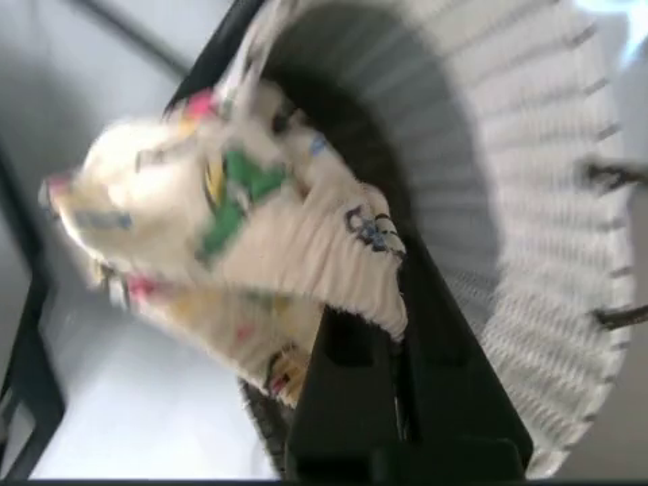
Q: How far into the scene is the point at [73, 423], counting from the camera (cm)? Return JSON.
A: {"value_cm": 64.7}
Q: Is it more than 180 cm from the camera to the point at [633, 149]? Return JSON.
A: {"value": false}
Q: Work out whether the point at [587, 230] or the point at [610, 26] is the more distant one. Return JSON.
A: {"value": "point at [610, 26]"}
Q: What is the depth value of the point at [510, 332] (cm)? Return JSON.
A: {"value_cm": 46.6}
